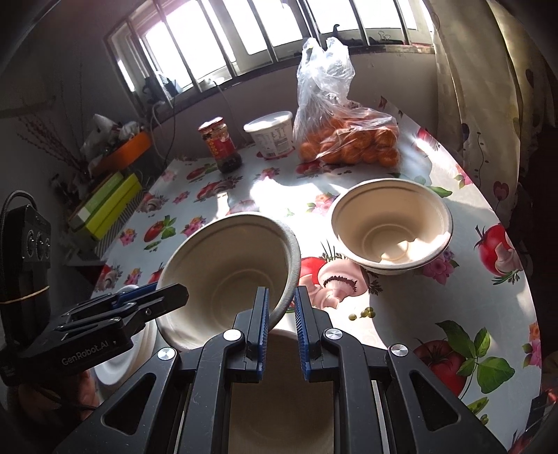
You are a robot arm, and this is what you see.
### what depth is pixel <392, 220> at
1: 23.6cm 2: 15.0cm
1

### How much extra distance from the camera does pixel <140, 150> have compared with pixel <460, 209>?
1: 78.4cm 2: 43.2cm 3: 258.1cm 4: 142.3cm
2

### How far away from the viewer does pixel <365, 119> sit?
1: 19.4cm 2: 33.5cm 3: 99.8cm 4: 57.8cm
2

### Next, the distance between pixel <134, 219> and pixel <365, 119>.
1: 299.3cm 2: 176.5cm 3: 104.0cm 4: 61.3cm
4

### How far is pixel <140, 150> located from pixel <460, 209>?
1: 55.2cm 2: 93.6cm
2

